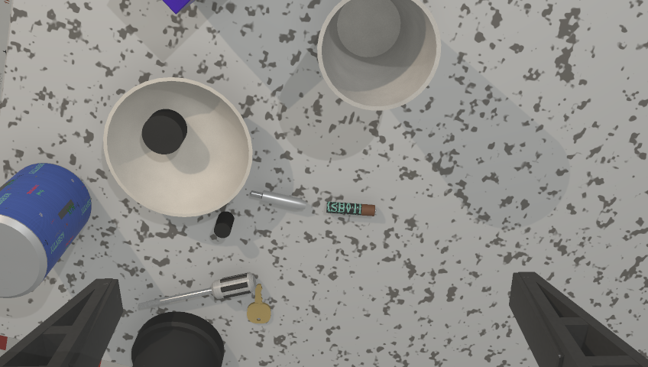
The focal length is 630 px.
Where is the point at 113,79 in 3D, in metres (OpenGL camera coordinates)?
(-0.178, 0.088, -0.535)

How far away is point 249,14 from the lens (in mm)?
514

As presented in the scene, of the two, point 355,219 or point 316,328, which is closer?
point 355,219

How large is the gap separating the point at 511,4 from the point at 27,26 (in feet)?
1.293

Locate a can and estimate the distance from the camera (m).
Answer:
(38,224), 0.484 m

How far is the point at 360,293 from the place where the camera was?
61.9cm

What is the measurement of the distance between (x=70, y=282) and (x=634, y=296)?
0.552m

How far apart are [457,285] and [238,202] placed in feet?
0.744

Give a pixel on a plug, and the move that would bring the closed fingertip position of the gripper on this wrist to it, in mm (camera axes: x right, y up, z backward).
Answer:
[280, 199], offset (-38, 10, -423)

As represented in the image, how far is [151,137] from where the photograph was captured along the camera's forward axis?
52.9 cm

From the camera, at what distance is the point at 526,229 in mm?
592

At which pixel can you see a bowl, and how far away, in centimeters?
[197, 160], 56.0 centimeters

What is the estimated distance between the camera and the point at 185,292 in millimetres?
619

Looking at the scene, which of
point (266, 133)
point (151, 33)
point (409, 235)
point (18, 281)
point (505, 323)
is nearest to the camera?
point (18, 281)

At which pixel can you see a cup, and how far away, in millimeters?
[379, 51], 522 millimeters

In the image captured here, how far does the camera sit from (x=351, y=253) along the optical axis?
0.602 metres

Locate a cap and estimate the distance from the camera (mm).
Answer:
[164,131], 527 mm

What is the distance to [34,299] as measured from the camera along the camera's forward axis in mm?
622

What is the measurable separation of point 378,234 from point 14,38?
1.169ft

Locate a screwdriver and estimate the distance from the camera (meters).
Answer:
(217,290), 0.597 meters

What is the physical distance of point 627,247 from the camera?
600mm

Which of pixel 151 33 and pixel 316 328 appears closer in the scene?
pixel 151 33

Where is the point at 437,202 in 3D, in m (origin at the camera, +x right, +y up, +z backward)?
(0.104, -0.017, -0.581)
